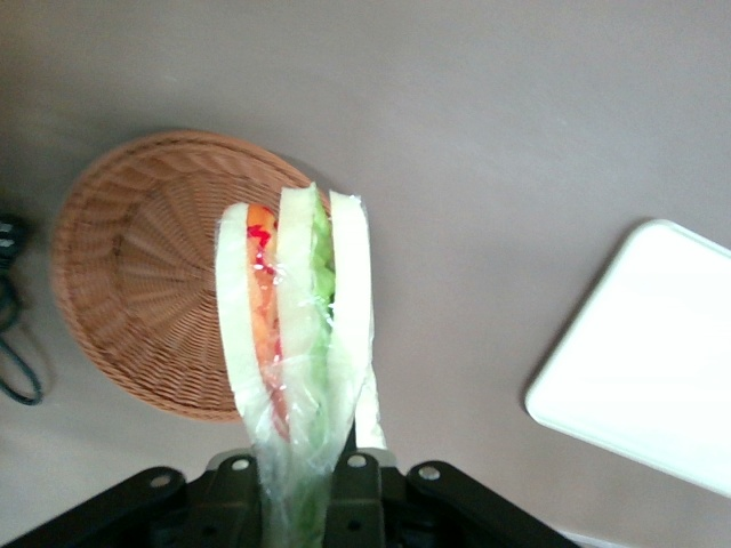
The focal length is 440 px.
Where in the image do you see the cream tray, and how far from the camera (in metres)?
(652,367), 0.518 metres

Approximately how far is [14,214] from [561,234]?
0.567 meters

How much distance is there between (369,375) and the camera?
157 mm

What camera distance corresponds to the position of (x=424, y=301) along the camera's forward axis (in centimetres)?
49.0

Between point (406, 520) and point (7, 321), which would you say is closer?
point (406, 520)

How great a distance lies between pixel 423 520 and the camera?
10.3cm

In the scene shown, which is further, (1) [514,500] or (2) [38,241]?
(1) [514,500]

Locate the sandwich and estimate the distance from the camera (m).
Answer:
(298, 330), 0.139 m

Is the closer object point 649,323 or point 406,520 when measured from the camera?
point 406,520

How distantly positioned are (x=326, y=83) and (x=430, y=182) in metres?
0.137

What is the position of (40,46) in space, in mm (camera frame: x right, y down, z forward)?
(-298, -212, 401)

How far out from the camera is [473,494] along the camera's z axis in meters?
0.106

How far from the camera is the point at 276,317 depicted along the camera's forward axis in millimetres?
144

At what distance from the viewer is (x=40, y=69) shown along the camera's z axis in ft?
1.337

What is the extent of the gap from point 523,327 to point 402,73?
299 mm

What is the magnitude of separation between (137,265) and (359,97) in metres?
0.284

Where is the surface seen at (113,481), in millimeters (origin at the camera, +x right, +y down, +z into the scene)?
(-330, 261, 569)

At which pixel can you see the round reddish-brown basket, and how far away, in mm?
(137,284), 467 mm

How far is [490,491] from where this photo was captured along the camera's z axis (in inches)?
4.22

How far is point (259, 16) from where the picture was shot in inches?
15.56
